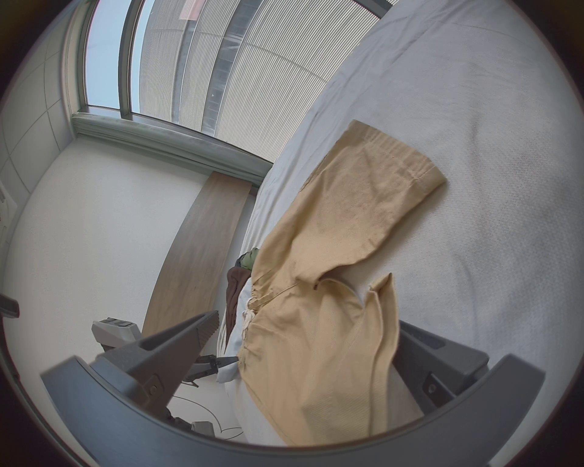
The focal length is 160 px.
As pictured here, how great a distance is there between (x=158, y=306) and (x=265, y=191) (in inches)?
39.73

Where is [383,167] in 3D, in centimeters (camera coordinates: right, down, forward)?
(10.4, -7.6, 15.5)

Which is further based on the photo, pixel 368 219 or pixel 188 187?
pixel 188 187

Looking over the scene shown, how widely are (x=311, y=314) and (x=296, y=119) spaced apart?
1202mm

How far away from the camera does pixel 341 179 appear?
0.236m

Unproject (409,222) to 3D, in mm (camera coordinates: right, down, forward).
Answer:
(103, -10, 118)

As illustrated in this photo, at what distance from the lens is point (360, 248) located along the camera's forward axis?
0.478 ft

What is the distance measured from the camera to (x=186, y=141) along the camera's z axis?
1006 mm

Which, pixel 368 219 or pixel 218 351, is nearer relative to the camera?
pixel 368 219

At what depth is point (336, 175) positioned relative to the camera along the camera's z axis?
252mm

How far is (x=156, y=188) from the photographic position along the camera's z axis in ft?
3.430

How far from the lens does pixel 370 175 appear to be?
17.5cm

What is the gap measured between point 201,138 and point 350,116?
1307mm

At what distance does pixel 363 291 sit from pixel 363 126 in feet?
0.791

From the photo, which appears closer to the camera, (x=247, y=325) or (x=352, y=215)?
(x=352, y=215)

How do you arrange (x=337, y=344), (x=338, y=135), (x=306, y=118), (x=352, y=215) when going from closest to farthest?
(x=337, y=344)
(x=352, y=215)
(x=338, y=135)
(x=306, y=118)

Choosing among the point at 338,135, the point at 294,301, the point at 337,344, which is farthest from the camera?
the point at 338,135

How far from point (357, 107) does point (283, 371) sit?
0.512 metres

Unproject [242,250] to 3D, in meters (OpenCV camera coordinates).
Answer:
(-0.305, 0.101, 0.960)

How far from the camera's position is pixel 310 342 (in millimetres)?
178

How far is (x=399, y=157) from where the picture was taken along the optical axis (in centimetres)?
13.3

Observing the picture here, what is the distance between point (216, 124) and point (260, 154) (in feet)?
1.509

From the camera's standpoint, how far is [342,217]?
0.208m
